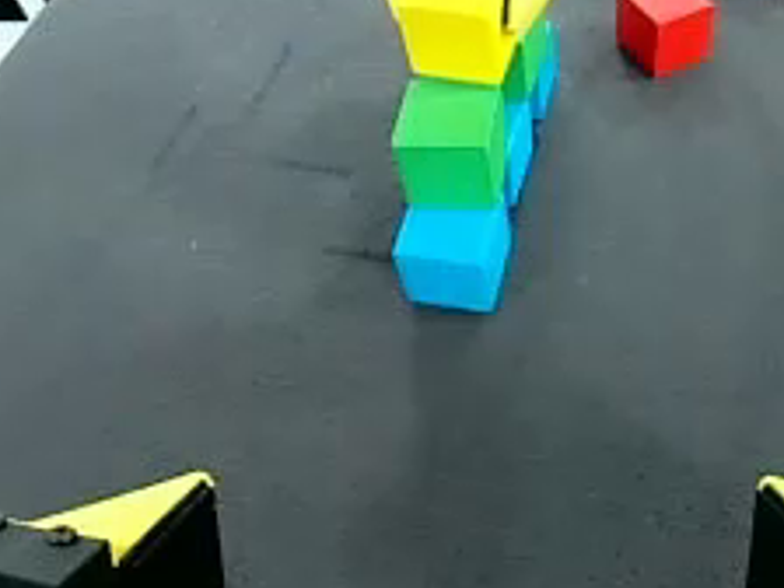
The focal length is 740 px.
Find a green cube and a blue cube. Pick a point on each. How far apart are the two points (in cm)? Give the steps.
Green cube: pixel (453, 131), depth ≈ 22.1 cm
Blue cube: pixel (453, 253), depth ≈ 22.8 cm
Offset across the image ≈ 3.7 cm
Depth offset = 22.8 - 22.1 = 0.7 cm
Straight-line distance = sqrt(offset across the image^2 + depth offset^2) = sqrt(3.7^2 + 0.7^2) = 3.8 cm
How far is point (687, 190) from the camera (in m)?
0.270
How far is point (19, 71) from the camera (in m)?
0.378
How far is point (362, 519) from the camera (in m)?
0.210
